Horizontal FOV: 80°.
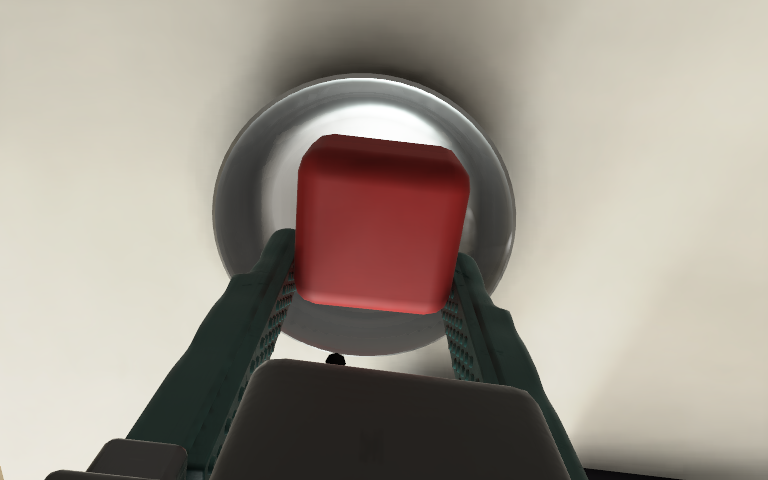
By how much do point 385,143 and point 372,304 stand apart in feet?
0.16

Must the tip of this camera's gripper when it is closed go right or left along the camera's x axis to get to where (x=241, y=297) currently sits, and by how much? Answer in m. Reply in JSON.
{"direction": "left", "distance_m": 0.032}

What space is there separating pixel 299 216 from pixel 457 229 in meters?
0.05

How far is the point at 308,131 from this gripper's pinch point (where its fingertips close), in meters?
0.10

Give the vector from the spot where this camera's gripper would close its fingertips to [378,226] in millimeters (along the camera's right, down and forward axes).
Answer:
(3, -12, -39)

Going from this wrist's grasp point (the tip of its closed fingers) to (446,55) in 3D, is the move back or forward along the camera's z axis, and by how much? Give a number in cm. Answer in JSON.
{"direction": "forward", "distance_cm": 6.9}

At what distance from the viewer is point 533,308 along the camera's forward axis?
29.6 centimetres

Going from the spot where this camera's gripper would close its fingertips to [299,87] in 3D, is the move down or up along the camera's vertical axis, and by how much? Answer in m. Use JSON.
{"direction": "up", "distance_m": 0.075}

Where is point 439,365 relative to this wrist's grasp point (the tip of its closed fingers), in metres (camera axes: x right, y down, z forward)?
(0.042, 0.078, 0.146)

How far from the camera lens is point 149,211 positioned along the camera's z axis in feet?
0.89

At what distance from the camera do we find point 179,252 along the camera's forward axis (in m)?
0.28

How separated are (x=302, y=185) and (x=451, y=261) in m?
0.05

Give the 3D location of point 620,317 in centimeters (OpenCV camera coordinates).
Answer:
(15.4, 5.0, 29.8)

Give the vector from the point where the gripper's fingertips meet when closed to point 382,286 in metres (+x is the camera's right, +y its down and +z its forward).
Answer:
(0.004, 0.006, -0.032)

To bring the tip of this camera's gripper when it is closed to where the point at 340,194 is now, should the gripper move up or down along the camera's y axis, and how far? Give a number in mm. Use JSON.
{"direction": "up", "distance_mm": 20}

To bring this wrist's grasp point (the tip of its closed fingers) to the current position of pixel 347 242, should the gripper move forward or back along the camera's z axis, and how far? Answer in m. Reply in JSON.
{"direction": "back", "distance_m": 0.037}

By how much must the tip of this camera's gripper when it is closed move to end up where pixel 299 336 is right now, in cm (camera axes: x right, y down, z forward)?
(-4.2, 4.5, 8.3)

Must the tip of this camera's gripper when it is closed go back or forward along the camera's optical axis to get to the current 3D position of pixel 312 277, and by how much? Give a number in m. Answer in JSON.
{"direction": "back", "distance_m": 0.033}

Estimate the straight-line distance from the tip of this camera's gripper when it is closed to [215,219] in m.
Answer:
0.10

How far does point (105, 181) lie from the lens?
26.5 centimetres
